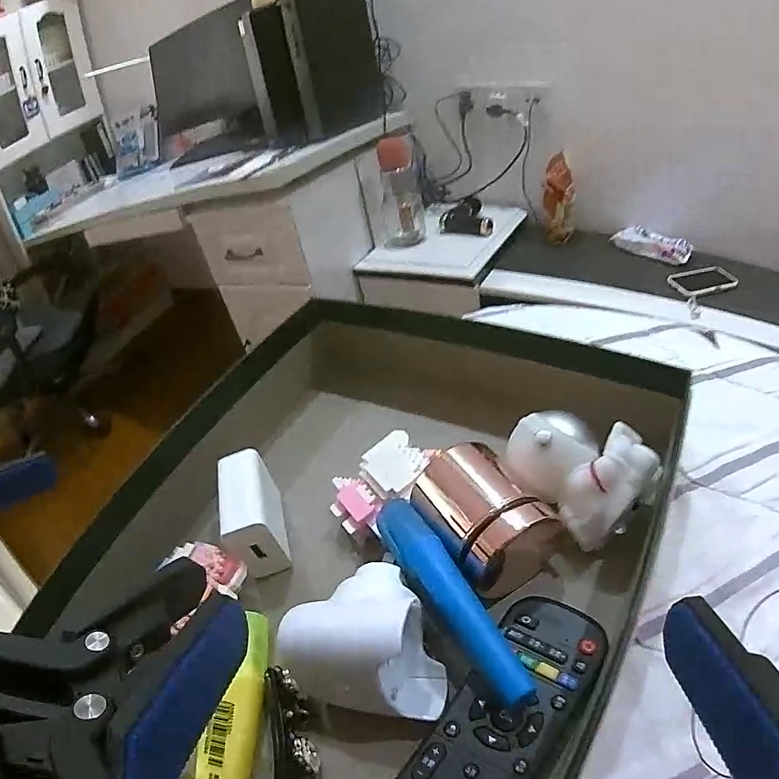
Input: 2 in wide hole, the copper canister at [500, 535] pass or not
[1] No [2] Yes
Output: 2
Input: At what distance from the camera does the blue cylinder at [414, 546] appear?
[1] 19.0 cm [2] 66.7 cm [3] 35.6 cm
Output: 1
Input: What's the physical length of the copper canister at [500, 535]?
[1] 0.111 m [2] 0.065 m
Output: 2
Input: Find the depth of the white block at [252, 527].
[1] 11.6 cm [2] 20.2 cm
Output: 2
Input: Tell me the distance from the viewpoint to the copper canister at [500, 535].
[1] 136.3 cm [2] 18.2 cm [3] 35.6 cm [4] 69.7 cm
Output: 2
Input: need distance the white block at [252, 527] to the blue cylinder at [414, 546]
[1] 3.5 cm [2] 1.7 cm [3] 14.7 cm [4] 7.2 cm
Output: 4
